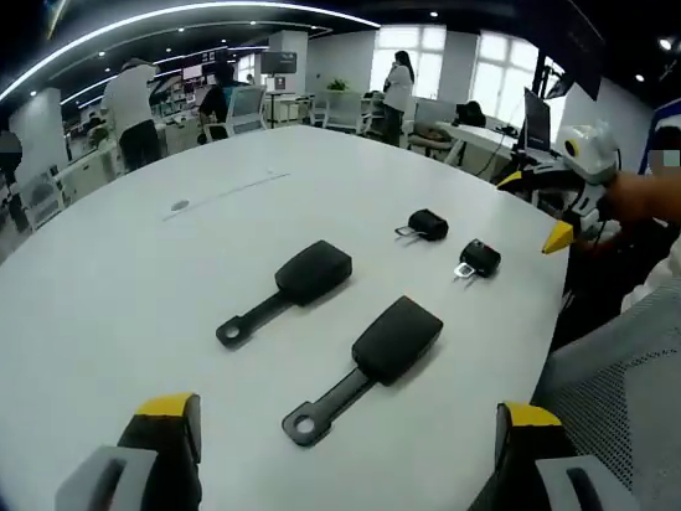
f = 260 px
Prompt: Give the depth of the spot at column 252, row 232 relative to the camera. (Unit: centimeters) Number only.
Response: 35.0

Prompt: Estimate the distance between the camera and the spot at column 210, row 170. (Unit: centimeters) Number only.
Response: 56.0

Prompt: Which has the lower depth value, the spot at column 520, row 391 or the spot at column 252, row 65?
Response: spot at column 520, row 391

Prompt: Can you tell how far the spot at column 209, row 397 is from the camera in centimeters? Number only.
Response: 16.7

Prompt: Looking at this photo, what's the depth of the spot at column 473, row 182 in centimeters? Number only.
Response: 60.6

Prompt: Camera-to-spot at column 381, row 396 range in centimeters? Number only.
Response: 18.3

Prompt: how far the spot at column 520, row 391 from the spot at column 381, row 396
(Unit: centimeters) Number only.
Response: 13.9

